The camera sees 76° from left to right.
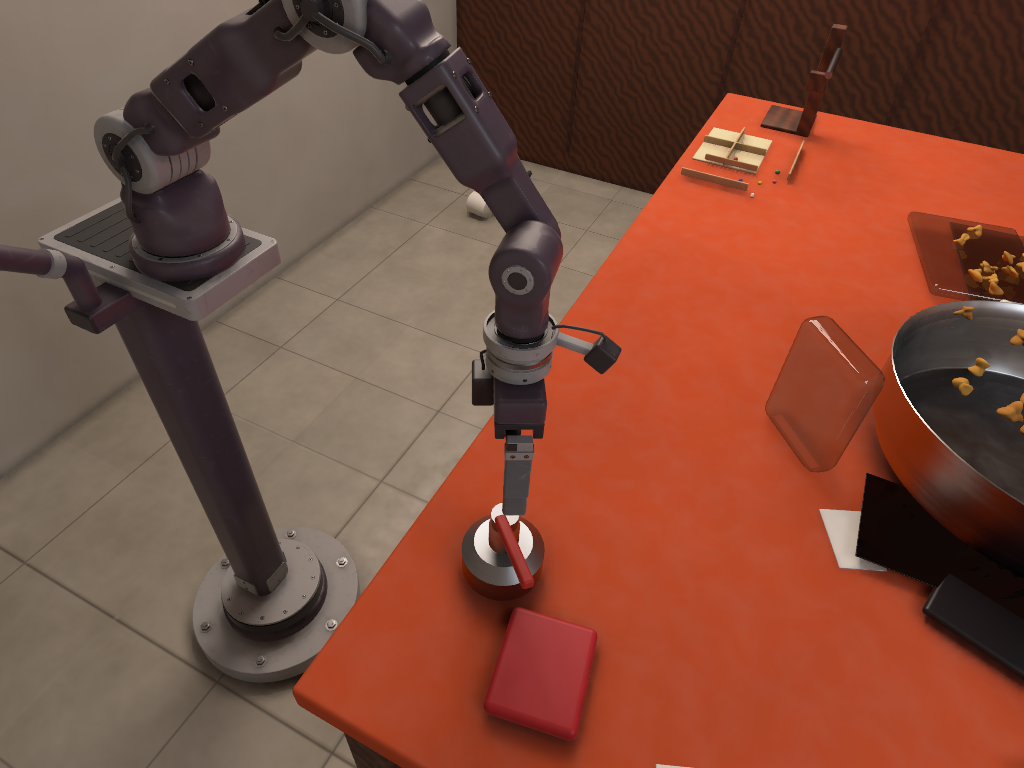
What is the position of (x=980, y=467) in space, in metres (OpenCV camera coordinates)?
(0.671, 0.120, 0.944)

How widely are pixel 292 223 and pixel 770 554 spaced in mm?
2110

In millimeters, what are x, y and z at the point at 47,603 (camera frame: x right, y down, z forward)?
(-1057, 500, 1501)

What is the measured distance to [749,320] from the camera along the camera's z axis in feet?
3.907

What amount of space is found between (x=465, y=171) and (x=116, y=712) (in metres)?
1.392

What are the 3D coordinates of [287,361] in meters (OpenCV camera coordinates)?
(-0.720, -0.072, 2.115)

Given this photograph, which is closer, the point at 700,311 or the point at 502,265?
the point at 502,265

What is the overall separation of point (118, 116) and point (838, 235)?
133.6cm

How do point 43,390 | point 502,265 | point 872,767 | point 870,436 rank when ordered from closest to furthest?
point 502,265
point 872,767
point 870,436
point 43,390

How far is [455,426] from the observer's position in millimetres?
1944

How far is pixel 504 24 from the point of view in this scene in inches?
112.35

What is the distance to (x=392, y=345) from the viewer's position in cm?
219.3

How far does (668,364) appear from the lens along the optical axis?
3.593 feet

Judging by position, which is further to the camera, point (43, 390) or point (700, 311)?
point (43, 390)

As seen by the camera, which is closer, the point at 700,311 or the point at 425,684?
the point at 425,684

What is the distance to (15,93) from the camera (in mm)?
1465

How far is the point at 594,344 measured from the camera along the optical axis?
1.992 feet

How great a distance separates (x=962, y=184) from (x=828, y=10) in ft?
3.497

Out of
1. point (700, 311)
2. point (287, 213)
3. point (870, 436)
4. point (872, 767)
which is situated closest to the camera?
point (872, 767)

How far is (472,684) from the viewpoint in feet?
2.323

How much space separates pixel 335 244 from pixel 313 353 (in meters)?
0.654

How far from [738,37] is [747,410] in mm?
2044

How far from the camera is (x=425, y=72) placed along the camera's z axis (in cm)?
50.3
